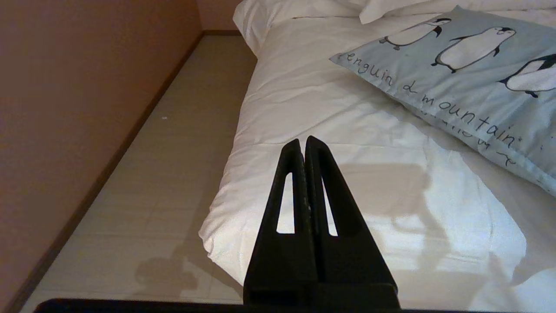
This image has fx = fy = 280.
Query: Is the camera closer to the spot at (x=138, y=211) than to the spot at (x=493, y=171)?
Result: Nope
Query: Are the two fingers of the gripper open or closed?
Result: The gripper's two fingers appear to be closed, or very nearly so.
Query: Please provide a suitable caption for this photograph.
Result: A black robotic gripper is positioned above a bed with white bedding and a patterned pillow.
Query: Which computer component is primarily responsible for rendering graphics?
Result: The graphics processing unit (GPU)
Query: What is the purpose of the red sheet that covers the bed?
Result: The bed's covering is white, not red.
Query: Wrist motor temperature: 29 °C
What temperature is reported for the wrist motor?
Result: 29 °C
